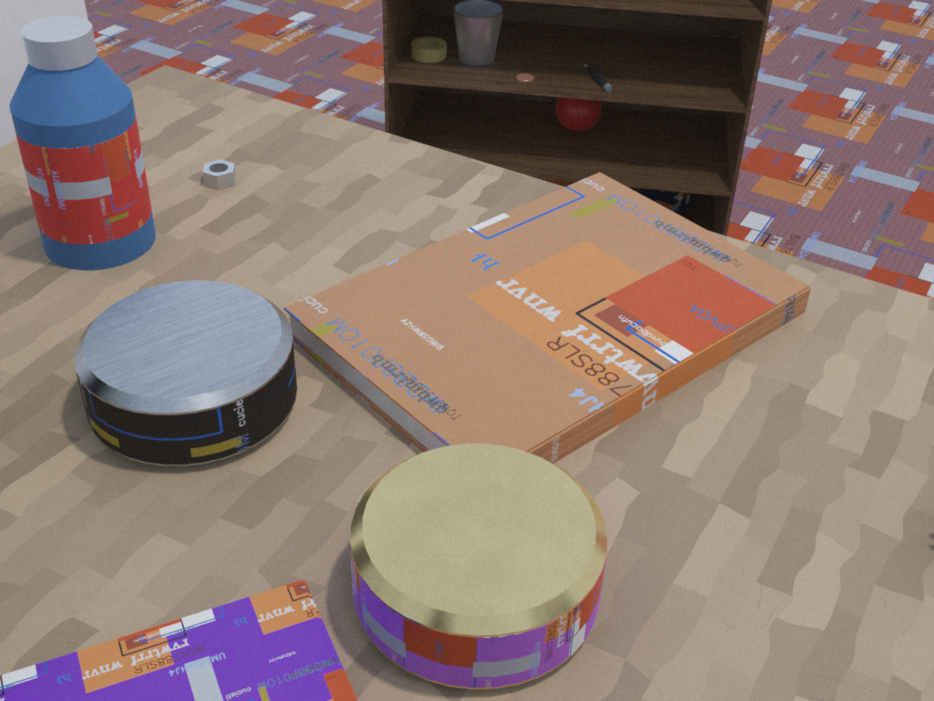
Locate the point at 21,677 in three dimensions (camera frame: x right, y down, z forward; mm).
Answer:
(-138, 101, 350)

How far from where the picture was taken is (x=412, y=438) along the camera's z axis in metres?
0.45

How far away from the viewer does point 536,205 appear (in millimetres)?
573

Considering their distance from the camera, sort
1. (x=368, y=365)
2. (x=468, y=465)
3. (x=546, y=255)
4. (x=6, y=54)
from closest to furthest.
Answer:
(x=468, y=465) → (x=368, y=365) → (x=546, y=255) → (x=6, y=54)

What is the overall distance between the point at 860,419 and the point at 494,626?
210 mm

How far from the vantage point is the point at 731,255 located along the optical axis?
0.54 m

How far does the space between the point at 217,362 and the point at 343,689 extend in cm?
14.4

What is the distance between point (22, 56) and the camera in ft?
2.39

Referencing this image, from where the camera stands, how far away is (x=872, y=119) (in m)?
2.49

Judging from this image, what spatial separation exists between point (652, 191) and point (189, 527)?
5.046 ft

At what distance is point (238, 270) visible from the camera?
0.55 m

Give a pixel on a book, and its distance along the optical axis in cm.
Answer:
(545, 321), 49.5 cm

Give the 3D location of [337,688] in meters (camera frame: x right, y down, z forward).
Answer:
(-0.040, 0.105, 0.350)

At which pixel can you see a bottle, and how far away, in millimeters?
[80, 149], 505 millimeters

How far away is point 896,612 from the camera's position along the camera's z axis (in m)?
0.39

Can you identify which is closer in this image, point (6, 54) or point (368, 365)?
point (368, 365)

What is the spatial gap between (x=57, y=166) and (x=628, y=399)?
275mm

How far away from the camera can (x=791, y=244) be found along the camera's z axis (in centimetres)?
207.7

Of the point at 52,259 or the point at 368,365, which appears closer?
the point at 368,365
